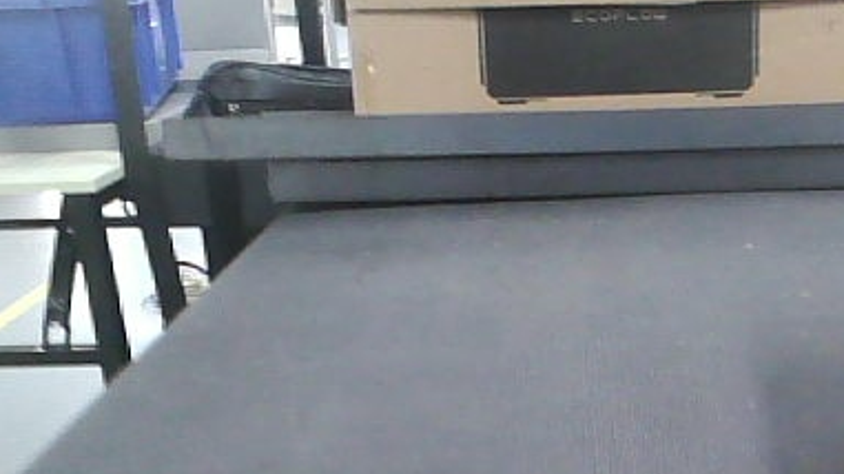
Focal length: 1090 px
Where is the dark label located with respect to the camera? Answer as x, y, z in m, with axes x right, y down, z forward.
(0.039, -0.266, 0.971)
